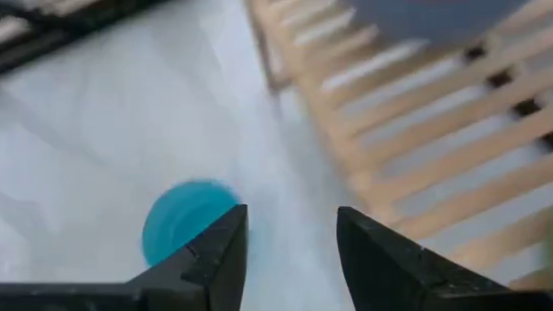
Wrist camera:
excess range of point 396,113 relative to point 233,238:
0.156 meters
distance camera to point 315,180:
0.411 meters
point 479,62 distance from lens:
0.243 meters
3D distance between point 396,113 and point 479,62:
0.074 meters
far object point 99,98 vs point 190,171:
point 99,98
